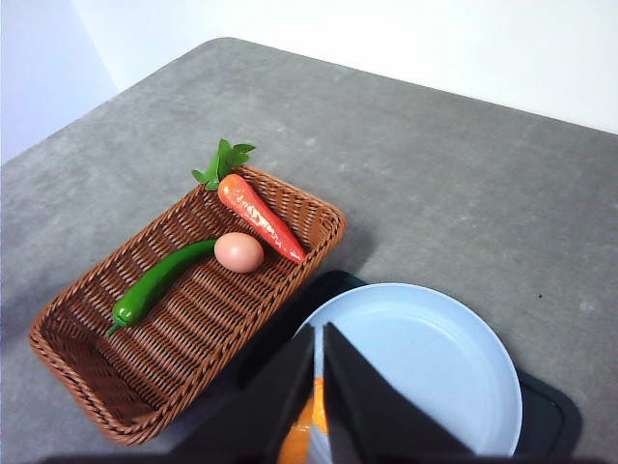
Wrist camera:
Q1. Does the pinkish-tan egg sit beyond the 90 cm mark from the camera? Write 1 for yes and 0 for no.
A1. 0

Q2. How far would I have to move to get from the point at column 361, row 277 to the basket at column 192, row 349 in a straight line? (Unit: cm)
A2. About 19.2 cm

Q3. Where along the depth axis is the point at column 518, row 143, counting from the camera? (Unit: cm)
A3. About 59.2 cm

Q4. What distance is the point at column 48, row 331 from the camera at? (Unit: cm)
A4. About 42.1 cm

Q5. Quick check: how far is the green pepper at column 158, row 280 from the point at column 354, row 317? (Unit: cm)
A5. About 21.4 cm

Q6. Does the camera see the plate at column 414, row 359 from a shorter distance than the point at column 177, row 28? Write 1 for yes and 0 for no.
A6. 1

